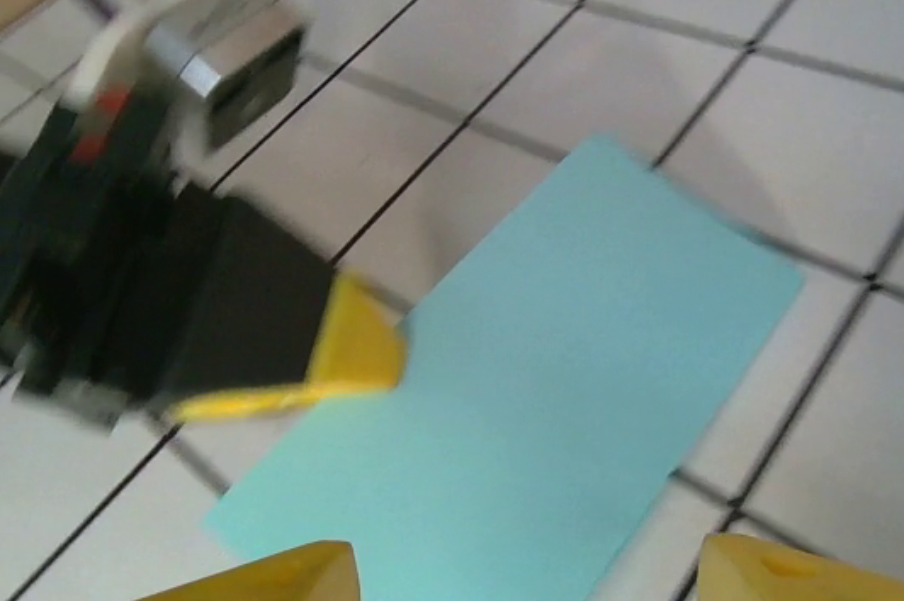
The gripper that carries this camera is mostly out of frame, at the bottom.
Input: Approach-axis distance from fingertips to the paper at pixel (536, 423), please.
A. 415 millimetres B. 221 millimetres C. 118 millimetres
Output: C.
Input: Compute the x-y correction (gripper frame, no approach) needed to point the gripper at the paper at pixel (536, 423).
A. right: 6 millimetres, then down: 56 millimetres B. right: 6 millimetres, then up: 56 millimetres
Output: A.
